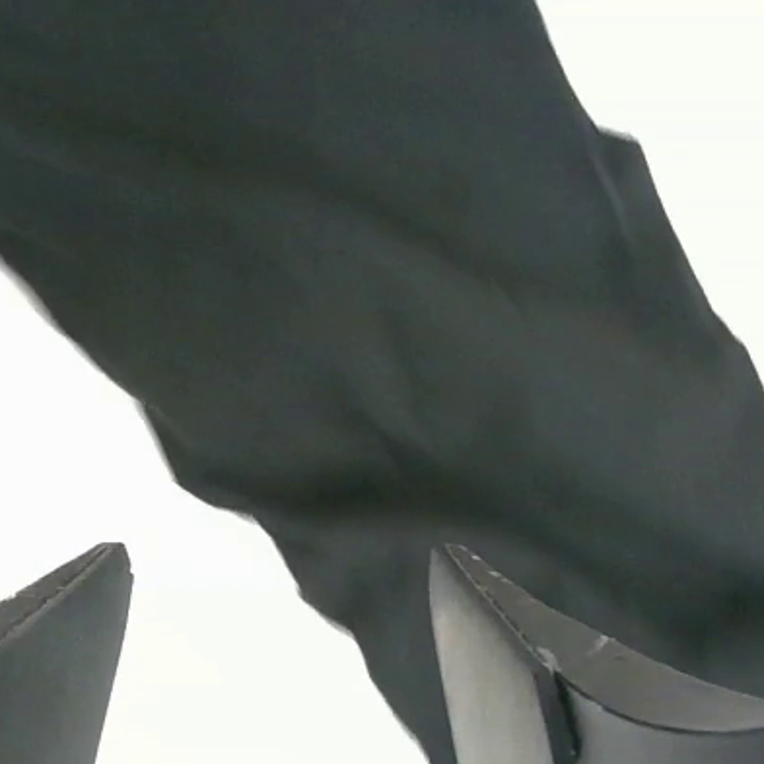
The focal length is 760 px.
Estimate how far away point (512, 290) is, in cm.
27.1
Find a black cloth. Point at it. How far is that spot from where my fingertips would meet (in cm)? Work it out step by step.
Where the fingertips would meet: pixel (290, 560), depth ≈ 14.9 cm
Black cloth: pixel (395, 302), depth ≈ 25.4 cm
Forward = object depth - fingertip depth = 25.4 - 14.9 = 10.5 cm
Right of the fingertips ≈ 3.1 cm
Down from the fingertips ≈ -7.5 cm
Distance = sqrt(forward^2 + right^2 + down^2) = sqrt(10.5^2 + 3.1^2 + (-7.5)^2) = 13.3 cm
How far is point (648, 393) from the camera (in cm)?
29.3
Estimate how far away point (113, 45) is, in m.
0.20
